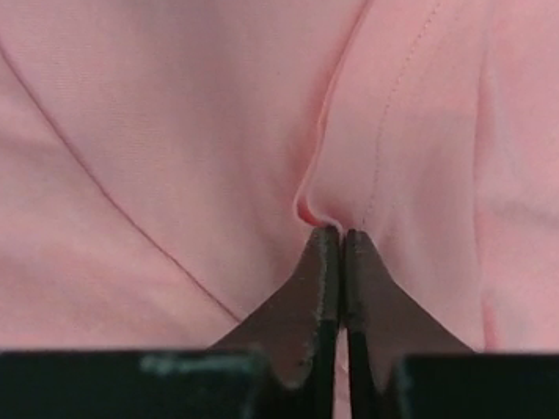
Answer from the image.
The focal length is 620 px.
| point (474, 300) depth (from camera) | 17.0 centimetres |
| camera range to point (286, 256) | 15.5 centimetres |
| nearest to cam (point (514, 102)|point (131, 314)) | Point (131, 314) |
